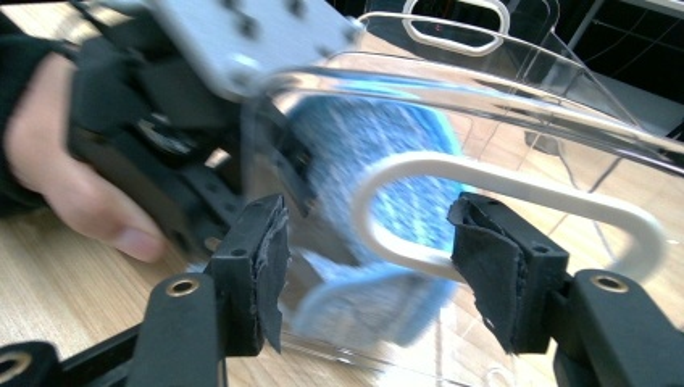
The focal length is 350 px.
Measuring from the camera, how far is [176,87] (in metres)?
0.104

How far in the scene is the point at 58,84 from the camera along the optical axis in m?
0.130

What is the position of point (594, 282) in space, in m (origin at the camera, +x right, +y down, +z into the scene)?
(0.046, 0.016, 0.063)

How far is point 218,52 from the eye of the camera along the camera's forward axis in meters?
0.085

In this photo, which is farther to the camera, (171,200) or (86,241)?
(86,241)

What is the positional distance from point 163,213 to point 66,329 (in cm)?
9.5

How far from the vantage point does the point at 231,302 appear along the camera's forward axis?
0.067 meters

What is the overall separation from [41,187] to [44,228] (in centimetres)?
9.7

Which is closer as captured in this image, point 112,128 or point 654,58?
point 112,128

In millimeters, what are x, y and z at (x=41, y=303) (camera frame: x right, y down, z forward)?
(-146, 54, 169)

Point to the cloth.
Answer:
(379, 137)

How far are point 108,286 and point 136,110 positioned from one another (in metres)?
0.115

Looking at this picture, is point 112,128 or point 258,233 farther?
point 112,128

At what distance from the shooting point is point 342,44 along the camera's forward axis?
11.4 cm

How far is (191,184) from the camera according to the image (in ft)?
0.408

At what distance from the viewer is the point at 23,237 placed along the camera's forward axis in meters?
0.193

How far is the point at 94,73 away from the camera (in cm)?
10.6

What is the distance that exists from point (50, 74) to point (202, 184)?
7.3 centimetres
